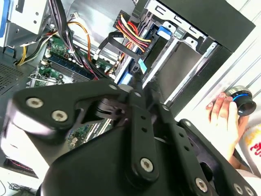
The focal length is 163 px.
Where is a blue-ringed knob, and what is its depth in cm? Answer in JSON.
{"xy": [242, 100], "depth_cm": 38.7}
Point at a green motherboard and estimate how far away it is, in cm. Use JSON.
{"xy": [60, 67], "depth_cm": 34.0}
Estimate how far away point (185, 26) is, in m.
0.185
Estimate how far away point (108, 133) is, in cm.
8.0
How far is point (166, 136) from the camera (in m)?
0.096
